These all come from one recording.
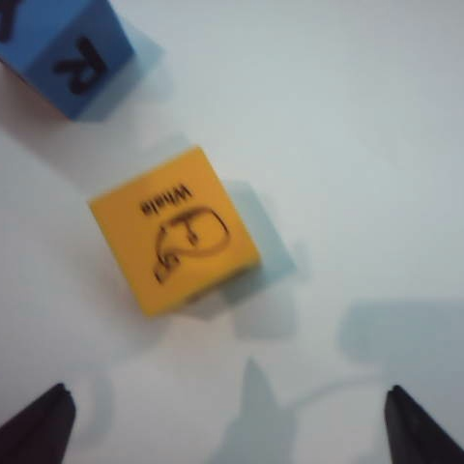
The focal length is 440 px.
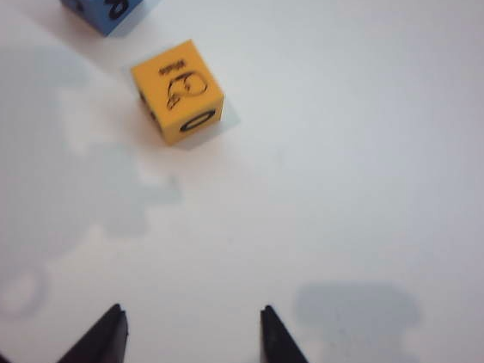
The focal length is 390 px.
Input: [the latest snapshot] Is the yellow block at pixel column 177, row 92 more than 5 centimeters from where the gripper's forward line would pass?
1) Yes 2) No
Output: 2
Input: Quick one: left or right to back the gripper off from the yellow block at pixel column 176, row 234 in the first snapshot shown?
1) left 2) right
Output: 2
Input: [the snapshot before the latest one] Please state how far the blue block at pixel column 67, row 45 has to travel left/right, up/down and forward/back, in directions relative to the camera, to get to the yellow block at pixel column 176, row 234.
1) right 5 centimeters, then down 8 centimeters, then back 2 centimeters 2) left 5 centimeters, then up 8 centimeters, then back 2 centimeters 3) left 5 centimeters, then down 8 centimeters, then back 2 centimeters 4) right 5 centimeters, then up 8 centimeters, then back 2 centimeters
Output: 1
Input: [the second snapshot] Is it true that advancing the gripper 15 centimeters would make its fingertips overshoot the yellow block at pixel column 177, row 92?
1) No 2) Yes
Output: 1
